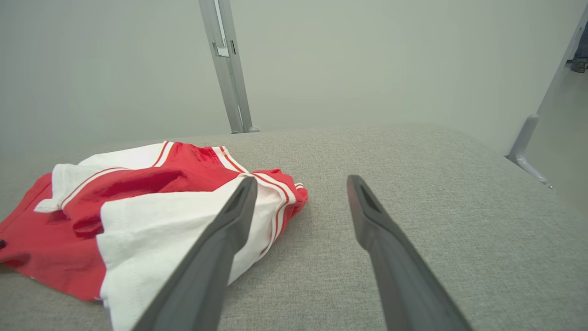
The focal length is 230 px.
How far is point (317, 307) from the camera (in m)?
0.17
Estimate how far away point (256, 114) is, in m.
0.75
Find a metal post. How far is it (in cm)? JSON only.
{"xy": [229, 69], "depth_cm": 66.4}
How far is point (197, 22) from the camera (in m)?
0.59
